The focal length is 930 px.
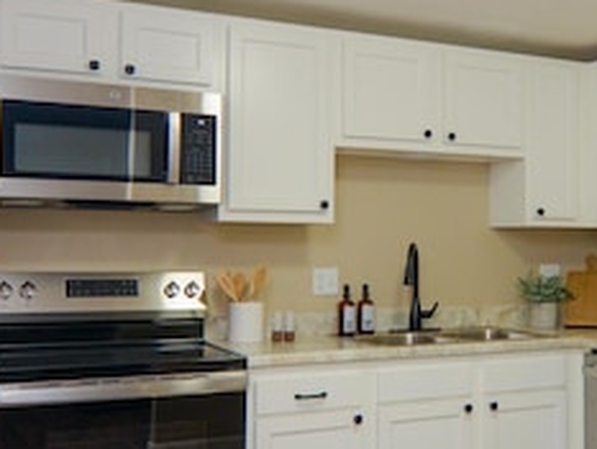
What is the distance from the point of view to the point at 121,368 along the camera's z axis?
306 cm

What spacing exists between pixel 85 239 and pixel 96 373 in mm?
769

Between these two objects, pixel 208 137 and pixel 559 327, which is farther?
pixel 559 327

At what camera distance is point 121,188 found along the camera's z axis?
10.9ft

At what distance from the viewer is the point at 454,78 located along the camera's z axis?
3.87 m

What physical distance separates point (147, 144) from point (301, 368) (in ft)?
3.07

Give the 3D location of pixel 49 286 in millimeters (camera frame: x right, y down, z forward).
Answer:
(-876, 223, 3573)

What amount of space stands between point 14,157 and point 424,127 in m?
1.55

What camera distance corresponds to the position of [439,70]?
151 inches

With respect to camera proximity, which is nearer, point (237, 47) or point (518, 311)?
point (237, 47)

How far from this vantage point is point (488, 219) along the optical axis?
14.1ft

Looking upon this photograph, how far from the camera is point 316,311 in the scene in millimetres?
3990

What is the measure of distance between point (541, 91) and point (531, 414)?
1.42 metres

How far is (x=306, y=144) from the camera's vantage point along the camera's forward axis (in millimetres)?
3639

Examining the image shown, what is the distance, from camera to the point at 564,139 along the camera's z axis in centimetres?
407

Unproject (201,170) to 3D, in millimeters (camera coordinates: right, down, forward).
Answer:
(-330, -190, 3412)

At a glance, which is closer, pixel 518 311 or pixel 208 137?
pixel 208 137

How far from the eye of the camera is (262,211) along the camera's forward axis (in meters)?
3.58

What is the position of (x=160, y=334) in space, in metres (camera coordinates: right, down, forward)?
(-0.51, 0.42, 3.69)

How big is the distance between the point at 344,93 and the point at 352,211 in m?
0.60

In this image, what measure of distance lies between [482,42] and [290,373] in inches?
73.1
